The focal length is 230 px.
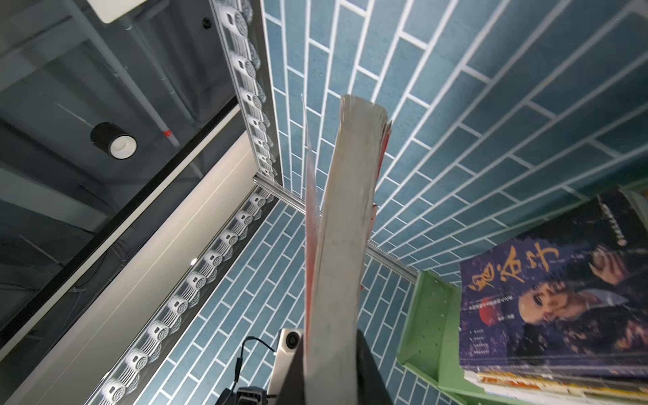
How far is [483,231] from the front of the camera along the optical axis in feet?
1.55

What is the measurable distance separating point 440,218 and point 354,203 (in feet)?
1.64

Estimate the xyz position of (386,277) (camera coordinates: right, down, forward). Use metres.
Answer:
(0.214, 0.227, 0.817)

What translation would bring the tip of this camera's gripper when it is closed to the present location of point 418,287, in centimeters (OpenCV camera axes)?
(19.9, 10.8, 40.5)

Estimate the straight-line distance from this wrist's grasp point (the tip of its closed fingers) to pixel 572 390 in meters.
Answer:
0.28

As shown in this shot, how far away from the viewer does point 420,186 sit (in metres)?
0.46

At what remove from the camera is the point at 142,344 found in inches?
25.03

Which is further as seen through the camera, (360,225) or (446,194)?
(446,194)

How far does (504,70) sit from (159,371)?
36.97 inches

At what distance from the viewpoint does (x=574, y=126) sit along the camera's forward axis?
0.836 feet

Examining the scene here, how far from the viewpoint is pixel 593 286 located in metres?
0.20

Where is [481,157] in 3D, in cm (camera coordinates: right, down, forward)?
(23.2, -7.4, 34.3)

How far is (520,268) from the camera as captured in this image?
279 mm

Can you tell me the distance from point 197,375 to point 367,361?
2.559 ft

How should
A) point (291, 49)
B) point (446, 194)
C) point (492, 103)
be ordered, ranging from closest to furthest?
point (492, 103), point (291, 49), point (446, 194)

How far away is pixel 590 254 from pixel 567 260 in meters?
0.02

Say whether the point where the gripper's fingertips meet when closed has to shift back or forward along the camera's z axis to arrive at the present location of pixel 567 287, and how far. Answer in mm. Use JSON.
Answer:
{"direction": "forward", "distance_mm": 128}

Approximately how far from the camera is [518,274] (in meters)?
0.28

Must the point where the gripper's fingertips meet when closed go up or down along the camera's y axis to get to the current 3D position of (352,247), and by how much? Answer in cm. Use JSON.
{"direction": "up", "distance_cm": 3.9}

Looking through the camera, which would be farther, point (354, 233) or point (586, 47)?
point (586, 47)

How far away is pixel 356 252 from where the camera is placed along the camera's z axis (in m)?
0.08

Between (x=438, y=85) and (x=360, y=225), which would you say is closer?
(x=360, y=225)

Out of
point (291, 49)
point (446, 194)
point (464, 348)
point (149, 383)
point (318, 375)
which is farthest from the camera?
point (149, 383)

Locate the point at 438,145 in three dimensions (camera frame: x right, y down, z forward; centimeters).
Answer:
(17.8, -9.6, 36.4)

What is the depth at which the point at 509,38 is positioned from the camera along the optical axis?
225 millimetres

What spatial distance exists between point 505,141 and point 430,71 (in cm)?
13.5

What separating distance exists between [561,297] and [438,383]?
0.964 feet
